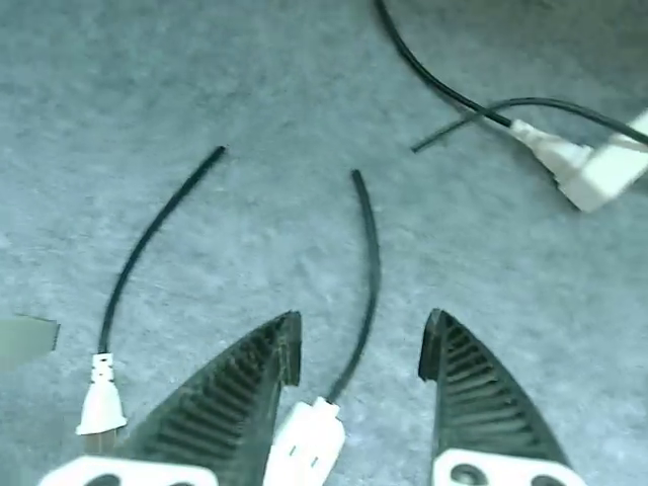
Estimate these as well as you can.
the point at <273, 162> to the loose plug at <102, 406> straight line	154 mm.
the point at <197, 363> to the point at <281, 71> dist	165 mm.
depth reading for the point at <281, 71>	253 mm.
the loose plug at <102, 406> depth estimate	235 mm.
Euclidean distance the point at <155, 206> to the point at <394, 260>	133 mm.
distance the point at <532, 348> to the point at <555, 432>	43 mm.
